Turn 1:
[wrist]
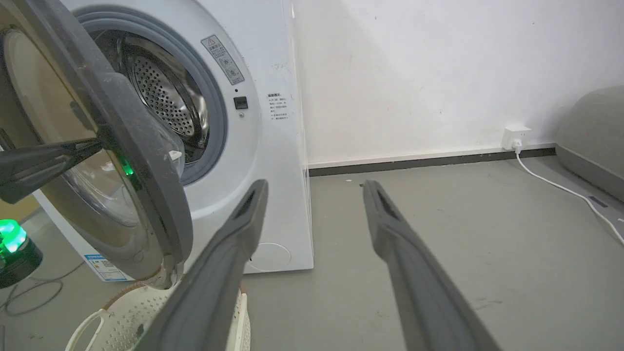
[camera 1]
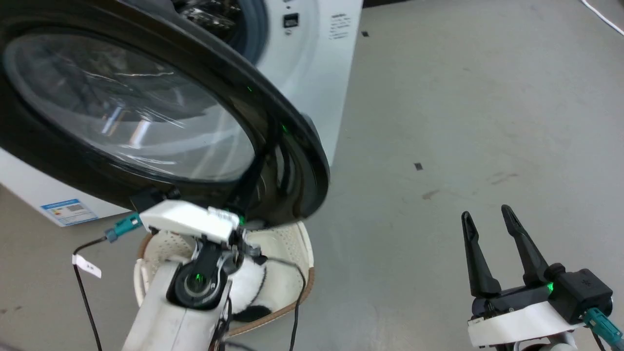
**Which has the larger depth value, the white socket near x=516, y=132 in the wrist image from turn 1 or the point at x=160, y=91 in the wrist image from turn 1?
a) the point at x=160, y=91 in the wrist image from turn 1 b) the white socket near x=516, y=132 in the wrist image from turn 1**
b) the white socket near x=516, y=132 in the wrist image from turn 1

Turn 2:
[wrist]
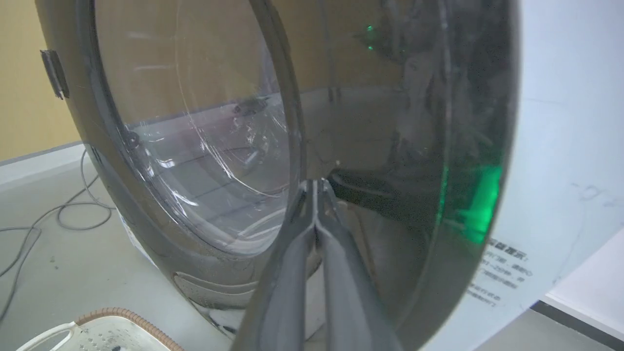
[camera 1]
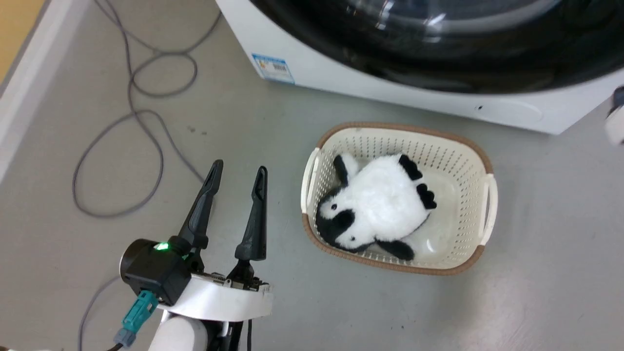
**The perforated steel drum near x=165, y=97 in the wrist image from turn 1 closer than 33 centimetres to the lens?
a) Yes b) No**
b) No

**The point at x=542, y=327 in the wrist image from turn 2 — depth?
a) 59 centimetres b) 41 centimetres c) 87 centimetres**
a) 59 centimetres

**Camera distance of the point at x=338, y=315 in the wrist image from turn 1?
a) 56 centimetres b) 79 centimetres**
a) 56 centimetres

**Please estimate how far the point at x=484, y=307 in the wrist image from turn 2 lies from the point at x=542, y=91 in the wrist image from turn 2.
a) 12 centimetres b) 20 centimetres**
a) 12 centimetres

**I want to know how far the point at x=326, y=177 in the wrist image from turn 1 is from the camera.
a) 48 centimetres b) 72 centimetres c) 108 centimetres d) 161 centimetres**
c) 108 centimetres

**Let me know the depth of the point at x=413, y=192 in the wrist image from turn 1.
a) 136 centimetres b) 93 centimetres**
b) 93 centimetres

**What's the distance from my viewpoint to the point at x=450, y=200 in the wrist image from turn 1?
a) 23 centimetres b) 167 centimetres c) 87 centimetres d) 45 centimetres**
c) 87 centimetres

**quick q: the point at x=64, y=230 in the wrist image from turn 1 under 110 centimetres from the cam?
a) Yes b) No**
a) Yes

